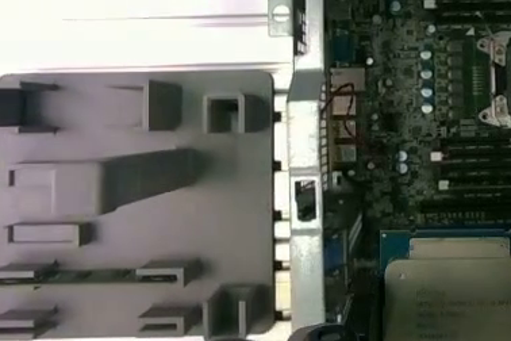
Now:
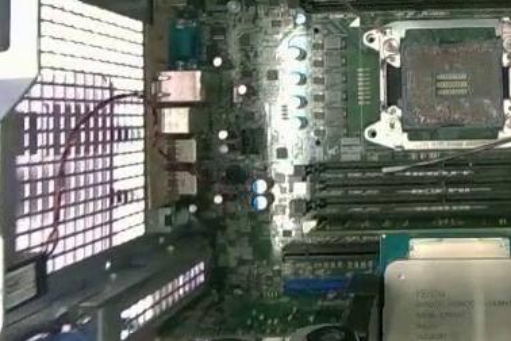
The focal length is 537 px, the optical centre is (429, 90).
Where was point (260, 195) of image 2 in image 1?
[402, 162]
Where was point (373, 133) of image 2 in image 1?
[485, 115]
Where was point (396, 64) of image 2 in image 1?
[502, 63]
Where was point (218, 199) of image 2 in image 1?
[371, 166]
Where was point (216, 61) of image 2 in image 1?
[369, 61]
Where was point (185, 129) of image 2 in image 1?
[353, 112]
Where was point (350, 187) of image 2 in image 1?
[467, 156]
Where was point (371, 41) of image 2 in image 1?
[482, 46]
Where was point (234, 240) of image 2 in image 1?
[379, 197]
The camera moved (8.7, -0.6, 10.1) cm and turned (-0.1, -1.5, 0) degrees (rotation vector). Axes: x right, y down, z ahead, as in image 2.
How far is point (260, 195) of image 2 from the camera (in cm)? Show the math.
Same point in image 1: (402, 162)
Lens distortion: small
Without the rotation = (402, 162) rotated by (0.1, 1.5, 0) degrees = (416, 161)
Disparity in x = 416 - 260 = 156 px
Pixels from centre = 416 - 429 = -13 px
Depth = (focal length * move right - pixels from centre * move ahead) / disparity = (537 * 8.7 - (-13) * 10.1) / 156 = (4671.9 - (-131.3)) / 156 = 4803.2 / 156 = 30.8 cm
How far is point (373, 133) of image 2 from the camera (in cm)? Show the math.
Same point in image 1: (485, 115)
Lens distortion: small
Without the rotation = (485, 115) rotated by (0.1, 1.5, 0) degrees = (499, 114)
Disparity in x = 499 - 373 = 126 px
Pixels from centre = 499 - 429 = 70 px
Depth = (focal length * move right - pixels from centre * move ahead) / disparity = (537 * 8.7 - 70 * 10.1) / 126 = (4671.9 - 707) / 126 = 3964.9 / 126 = 31.5 cm
